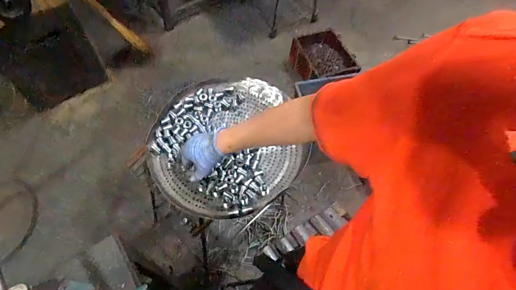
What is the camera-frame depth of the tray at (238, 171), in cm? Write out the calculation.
Opposite edges: (146, 149), (307, 149)
Actual span parallel to the image plane ≈ 39.7 cm
Span in pixels = 307 - 146 = 161 px
Focal length ≈ 290 px
Distance from the camera = focal length · actual span / span in pixels = 290 · 39.7 / 161 = 71.5 cm
